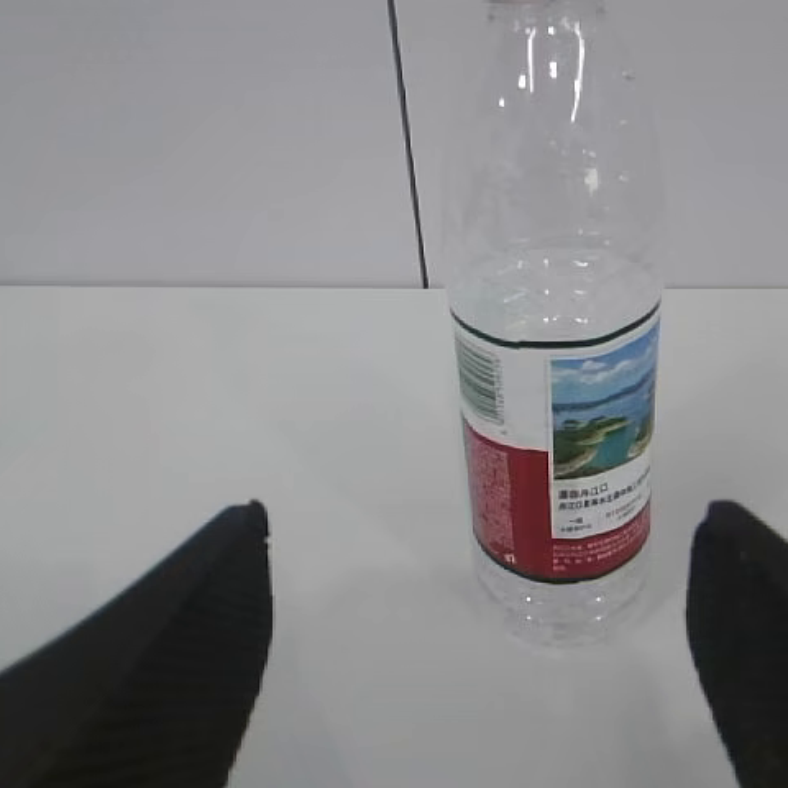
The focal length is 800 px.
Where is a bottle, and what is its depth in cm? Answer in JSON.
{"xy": [552, 173], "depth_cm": 20.1}
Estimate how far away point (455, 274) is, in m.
0.23
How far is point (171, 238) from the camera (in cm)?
53.2
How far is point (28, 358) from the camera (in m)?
0.48
